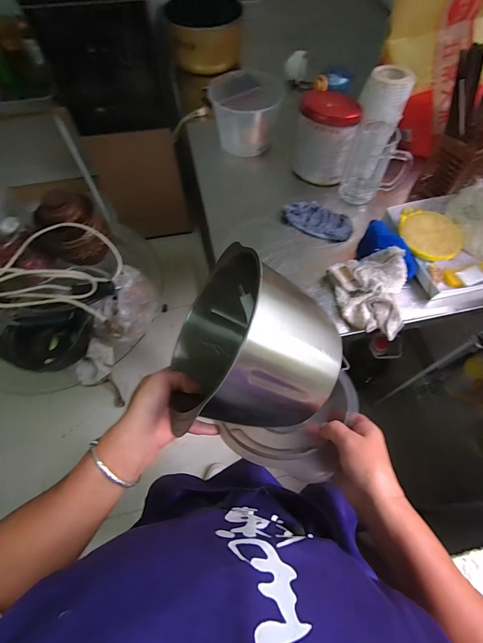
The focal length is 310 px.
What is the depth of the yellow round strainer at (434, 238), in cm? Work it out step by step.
Edge pixels: (399, 234), (462, 235)
Real span ≈ 11.7 cm
Apparent span = sqrt((462 - 399)^2 + (235 - 234)^2) = 63 px
Depth = focal length * real span / apparent span = 310 * 11.7 / 63 = 57.6 cm
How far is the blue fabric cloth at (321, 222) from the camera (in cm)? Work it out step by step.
Edge pixels: (283, 207), (351, 236)
Real span ≈ 15.3 cm
Apparent span = sqrt((351 - 283)^2 + (236 - 207)^2) = 74 px
Depth = focal length * real span / apparent span = 310 * 15.3 / 74 = 64.1 cm
